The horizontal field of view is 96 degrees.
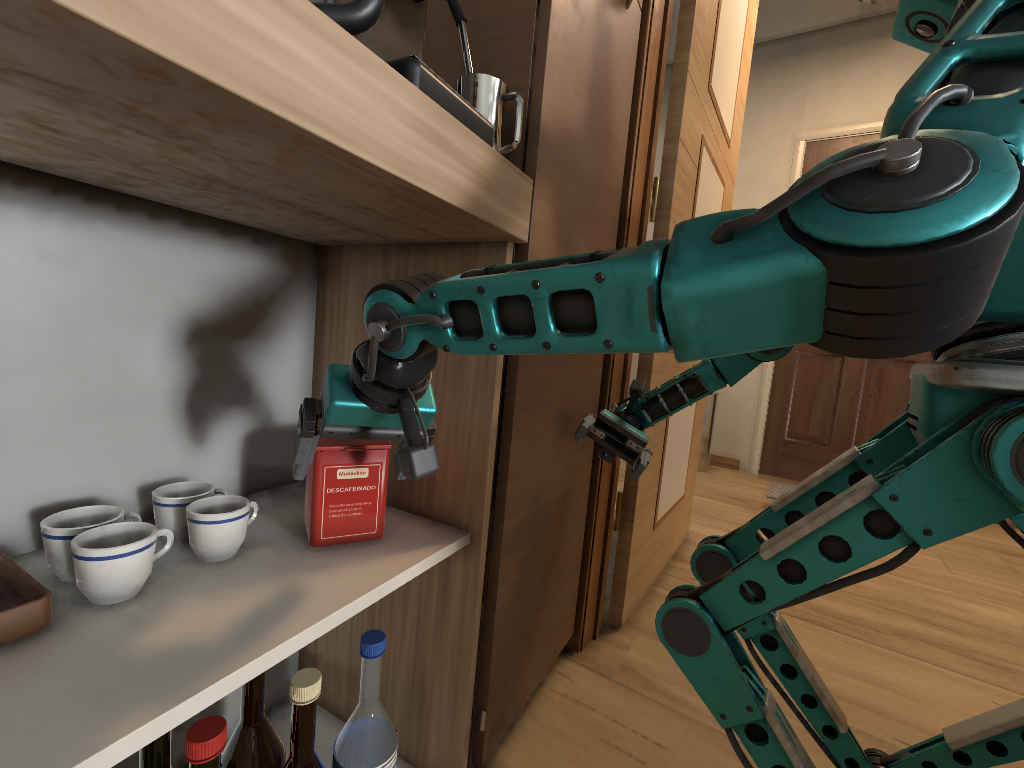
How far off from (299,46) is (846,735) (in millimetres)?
1001

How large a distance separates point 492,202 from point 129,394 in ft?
1.615

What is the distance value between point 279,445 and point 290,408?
61 millimetres

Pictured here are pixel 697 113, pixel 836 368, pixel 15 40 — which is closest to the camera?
pixel 15 40

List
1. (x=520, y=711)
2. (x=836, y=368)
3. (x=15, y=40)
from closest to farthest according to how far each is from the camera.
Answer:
(x=15, y=40) < (x=520, y=711) < (x=836, y=368)

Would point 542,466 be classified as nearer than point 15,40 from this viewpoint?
No

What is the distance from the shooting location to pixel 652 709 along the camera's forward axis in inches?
36.03

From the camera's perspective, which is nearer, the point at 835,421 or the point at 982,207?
the point at 982,207

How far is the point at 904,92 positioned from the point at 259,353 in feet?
2.462

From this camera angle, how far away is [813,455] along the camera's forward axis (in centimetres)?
273.9

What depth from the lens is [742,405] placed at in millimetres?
2927

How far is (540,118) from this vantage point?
0.616 meters

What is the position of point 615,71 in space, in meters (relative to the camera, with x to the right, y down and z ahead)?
(0.187, -0.565, 0.839)

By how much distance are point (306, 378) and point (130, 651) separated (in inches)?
18.41

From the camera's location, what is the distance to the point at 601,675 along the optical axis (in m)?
0.997

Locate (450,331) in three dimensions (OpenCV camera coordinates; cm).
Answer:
(-4.3, -3.7, 32.4)

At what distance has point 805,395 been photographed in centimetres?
275.4

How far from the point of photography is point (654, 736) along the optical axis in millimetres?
851

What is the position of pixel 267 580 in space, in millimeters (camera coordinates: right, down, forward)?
(-256, 205, 485)

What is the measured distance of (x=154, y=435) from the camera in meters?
0.590

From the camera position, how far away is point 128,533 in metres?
0.460

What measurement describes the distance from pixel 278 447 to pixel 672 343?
27.17 inches

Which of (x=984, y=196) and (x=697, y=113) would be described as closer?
(x=984, y=196)
